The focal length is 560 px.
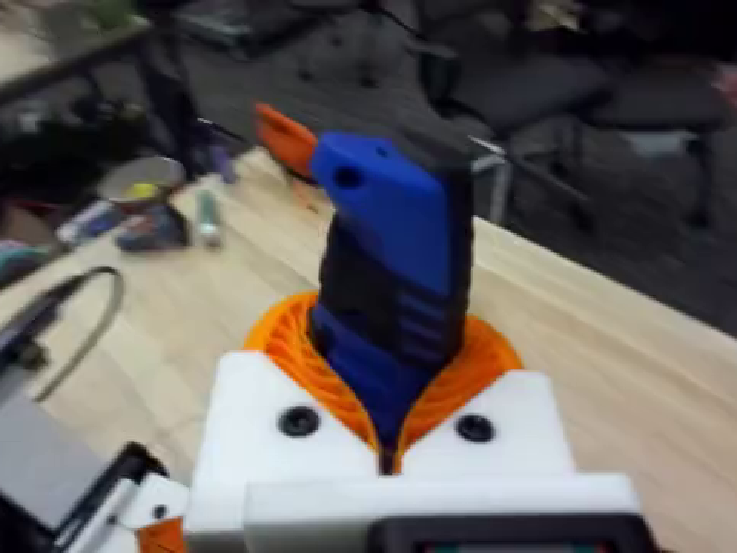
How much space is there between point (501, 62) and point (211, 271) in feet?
5.27

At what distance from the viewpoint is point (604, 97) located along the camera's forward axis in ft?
6.39

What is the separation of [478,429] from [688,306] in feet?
6.57

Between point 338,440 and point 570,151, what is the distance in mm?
2457

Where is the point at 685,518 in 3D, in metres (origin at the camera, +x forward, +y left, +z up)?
(0.534, -0.301, -0.230)

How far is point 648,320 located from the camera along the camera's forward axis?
2.331 ft

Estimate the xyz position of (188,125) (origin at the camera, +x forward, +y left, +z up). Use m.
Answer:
(2.301, 0.739, 0.622)

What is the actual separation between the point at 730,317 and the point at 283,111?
212.1cm

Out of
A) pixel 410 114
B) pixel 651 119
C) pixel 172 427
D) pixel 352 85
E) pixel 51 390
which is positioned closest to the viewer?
pixel 172 427

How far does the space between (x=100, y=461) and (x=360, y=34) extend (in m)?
3.38

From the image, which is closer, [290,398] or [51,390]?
[290,398]

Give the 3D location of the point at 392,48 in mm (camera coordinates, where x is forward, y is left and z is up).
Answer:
(3192, -136, 1307)

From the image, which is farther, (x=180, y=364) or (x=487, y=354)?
(x=180, y=364)

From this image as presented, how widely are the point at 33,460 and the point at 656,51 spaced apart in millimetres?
3265

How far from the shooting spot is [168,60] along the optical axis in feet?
7.29

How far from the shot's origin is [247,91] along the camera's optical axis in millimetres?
3024

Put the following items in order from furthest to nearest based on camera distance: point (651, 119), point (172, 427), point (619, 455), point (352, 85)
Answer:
point (352, 85)
point (651, 119)
point (172, 427)
point (619, 455)

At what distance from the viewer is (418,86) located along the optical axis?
283.4 cm

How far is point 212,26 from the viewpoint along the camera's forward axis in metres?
3.33

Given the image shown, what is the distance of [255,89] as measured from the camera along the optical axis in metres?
3.03

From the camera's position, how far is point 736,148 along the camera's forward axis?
8.032 ft

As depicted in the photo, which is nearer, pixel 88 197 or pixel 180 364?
pixel 180 364

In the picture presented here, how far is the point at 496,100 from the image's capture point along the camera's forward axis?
189.0 cm
